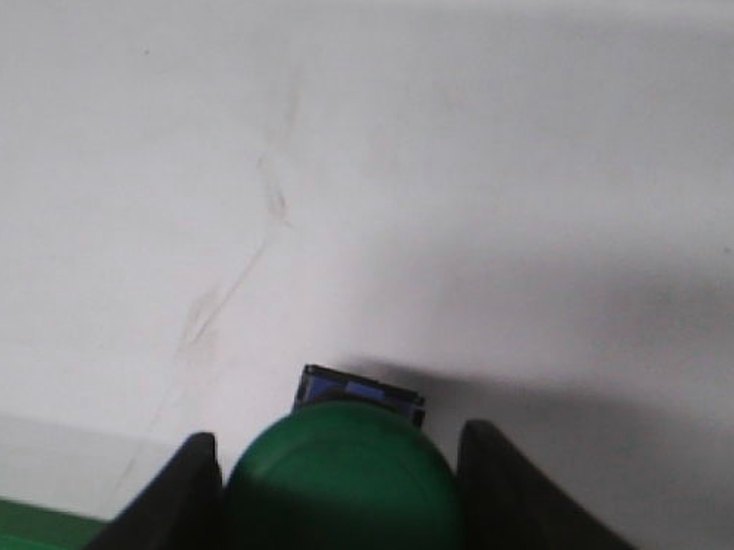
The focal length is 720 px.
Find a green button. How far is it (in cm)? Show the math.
Pixel: (343, 519)
Endpoints: (225, 527), (461, 527)
Span in the image = 461 - 225 = 236 px
Physical span ≈ 3.3 cm
Depth = focal length * physical span / span in the image = 720 * 3.3 / 236 = 10.1 cm
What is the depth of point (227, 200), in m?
0.21
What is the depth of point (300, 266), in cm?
21.0
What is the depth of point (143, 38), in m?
0.22
